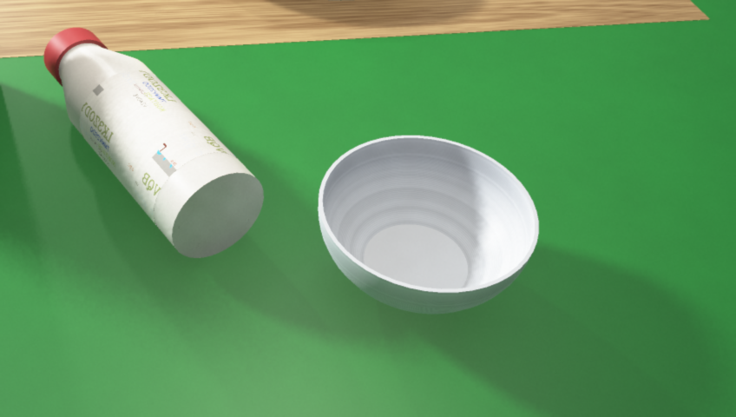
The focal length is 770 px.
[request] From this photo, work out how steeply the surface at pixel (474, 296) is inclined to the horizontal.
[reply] 84 degrees
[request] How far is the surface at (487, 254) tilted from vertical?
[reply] 46 degrees
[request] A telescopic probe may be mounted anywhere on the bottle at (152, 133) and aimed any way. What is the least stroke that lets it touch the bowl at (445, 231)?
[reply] 2.7 cm
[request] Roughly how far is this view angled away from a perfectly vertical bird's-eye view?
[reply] 46 degrees
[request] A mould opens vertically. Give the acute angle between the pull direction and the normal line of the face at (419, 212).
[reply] 38 degrees
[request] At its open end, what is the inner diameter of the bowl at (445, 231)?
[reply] 8.9 cm
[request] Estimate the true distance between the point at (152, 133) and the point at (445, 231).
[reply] 13.9 cm
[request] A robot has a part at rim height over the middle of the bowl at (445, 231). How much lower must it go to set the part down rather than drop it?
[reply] 3.5 cm
